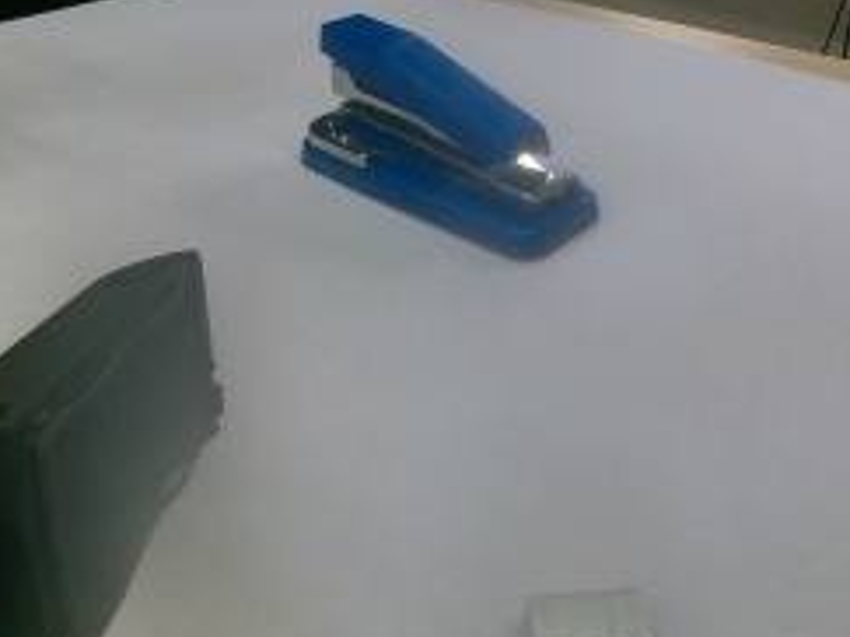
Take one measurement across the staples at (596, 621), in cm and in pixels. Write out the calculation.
Real size ≈ 2.5 cm
Edges: (526, 621), (648, 621)
Apparent size = 648 − 526 = 122 px
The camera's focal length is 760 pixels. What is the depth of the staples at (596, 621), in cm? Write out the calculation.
Distance from the camera = focal length × real size / apparent size = 760 × 2.5 / 122 = 15.6 cm
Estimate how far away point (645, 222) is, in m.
0.294
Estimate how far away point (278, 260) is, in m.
0.275
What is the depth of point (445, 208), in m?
0.287
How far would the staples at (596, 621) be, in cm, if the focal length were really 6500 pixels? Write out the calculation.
Distance from the camera = focal length × real size / apparent size = 6500 × 2.5 / 122 = 133.2 cm
